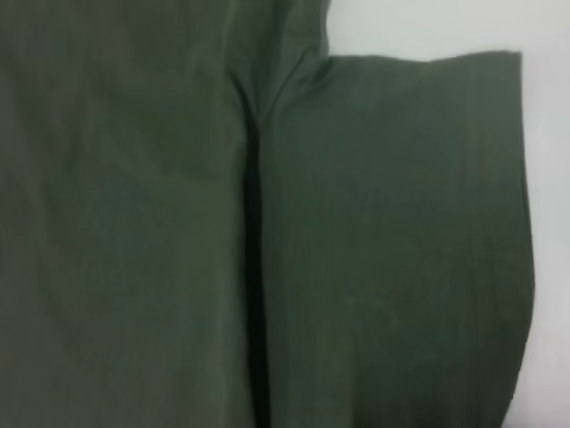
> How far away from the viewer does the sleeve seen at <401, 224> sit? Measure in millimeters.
220
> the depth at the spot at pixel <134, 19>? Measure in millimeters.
294
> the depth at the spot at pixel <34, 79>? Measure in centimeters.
31.5
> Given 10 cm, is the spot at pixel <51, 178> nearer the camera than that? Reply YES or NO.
NO.
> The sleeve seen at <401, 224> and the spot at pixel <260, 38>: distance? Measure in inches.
4.2
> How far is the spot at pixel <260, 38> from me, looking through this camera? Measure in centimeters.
25.0
